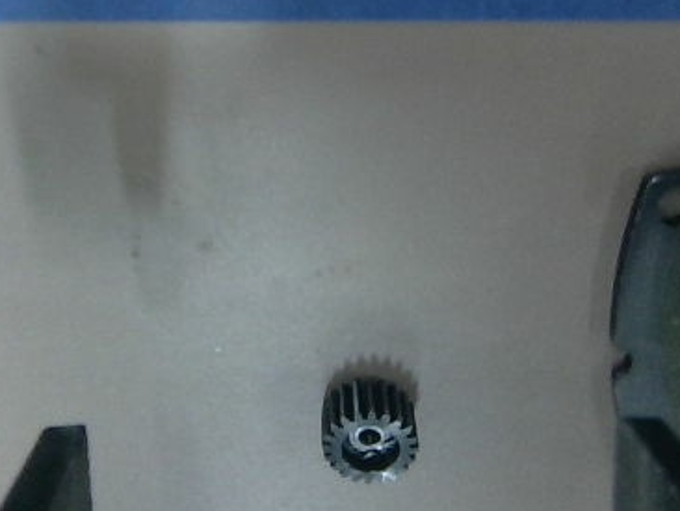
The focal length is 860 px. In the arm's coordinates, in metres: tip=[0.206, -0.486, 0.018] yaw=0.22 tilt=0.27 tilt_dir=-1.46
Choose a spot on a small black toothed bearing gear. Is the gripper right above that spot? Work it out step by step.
Small black toothed bearing gear: at (368, 417)
Spot straight below the gripper: (340, 328)
Offset right in the picture ≈ 0.006 m
Offset up in the picture ≈ -0.018 m
Picture right, in the arm's axes = (cos(yaw), sin(yaw)) = (cos(0.22), sin(0.22)) = (0.976, 0.218)
Picture up, in the arm's axes = (-sin(yaw), cos(yaw)) = (-0.218, 0.976)
Move = offset right × picture right + offset up × picture up = 0.006 × (0.976, 0.218) + (-0.018) × (-0.218, 0.976) = (0.010, -0.016) m
Target = tip + move = (0.206, -0.486) + (0.010, -0.016) = (0.216, -0.502) m
Length of the move = √(0.010² + (-0.016)²) = 0.019 m
Lined up (within 0.02 m)? 0.019 < 0.02, so yes
